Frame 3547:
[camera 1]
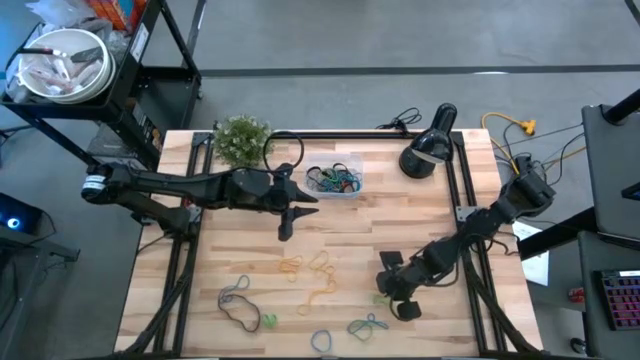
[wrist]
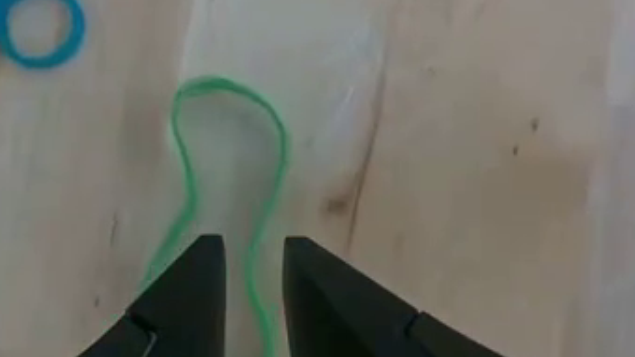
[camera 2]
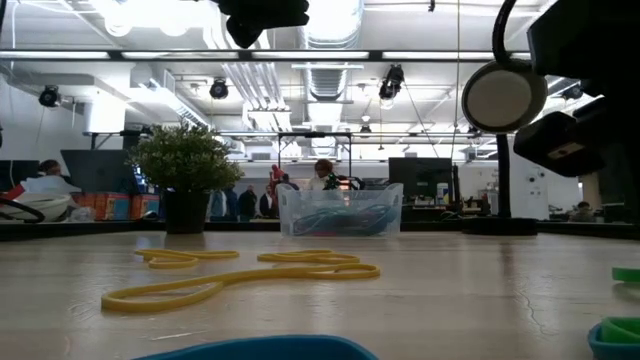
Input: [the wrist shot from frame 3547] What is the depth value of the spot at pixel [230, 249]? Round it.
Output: 13 centimeters
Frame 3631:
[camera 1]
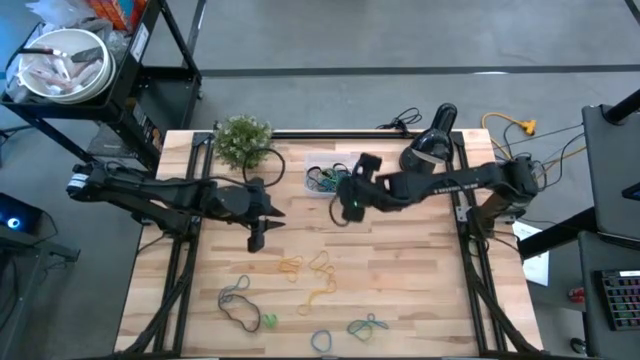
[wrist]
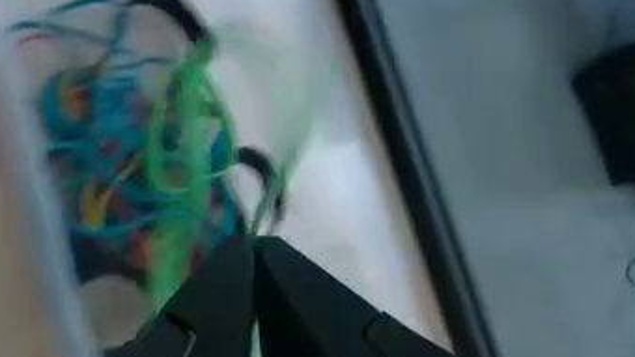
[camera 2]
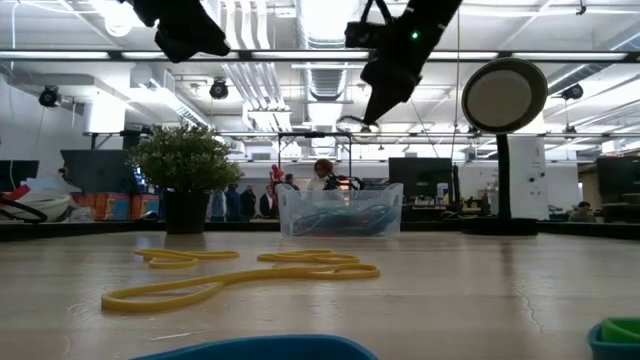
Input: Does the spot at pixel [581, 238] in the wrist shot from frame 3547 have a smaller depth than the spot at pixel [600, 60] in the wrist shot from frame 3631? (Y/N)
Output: Y
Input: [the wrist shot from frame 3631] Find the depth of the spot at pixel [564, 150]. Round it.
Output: 244 centimeters
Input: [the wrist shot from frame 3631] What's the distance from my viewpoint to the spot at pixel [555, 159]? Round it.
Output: 238 centimeters
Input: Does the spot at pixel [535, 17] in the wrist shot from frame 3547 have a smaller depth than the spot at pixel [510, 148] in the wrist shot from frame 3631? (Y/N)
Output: Y
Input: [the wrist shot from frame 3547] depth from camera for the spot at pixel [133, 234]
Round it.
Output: 13 centimeters
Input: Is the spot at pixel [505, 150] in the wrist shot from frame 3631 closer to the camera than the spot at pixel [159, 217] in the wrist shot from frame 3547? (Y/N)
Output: N
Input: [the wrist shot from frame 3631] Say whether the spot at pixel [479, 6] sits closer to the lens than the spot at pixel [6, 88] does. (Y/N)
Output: N
